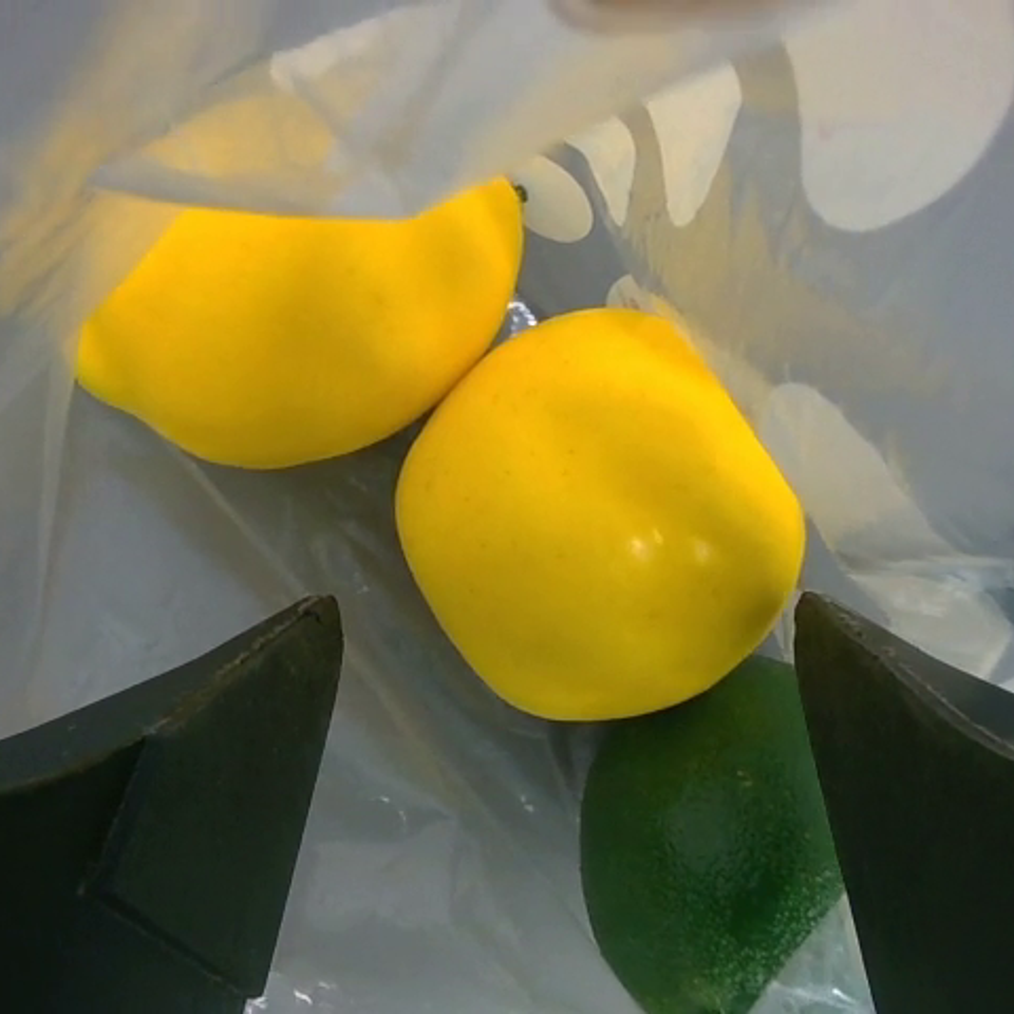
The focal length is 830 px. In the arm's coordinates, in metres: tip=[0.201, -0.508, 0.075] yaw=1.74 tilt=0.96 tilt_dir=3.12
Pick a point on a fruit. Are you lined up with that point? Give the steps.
Fruit: at (601, 527)
Where the gripper would land if lowered straight down: (563, 614)
Error right in the image ≈ 0.004 m
Error up in the image ≈ 0.015 m
Image right, in the arm's axes = (cos(yaw), sin(yaw)) = (cos(1.74), sin(1.74)) = (-0.168, 0.986)
Image up, in the arm's axes = (-sin(yaw), cos(yaw)) = (-0.986, -0.168)
Move = error right * image right + error up * image up = 0.004 * (-0.168, 0.986) + 0.015 * (-0.986, -0.168) = (-0.015, 0.001) m
Goal = tip + move = (0.201, -0.508) + (-0.015, 0.001) = (0.186, -0.507) m
Distance to move = sqrt((-0.015)^2 + 0.001^2) = 0.015 m
Lined up (within 0.02 m)? 0.015 < 0.02, so yes
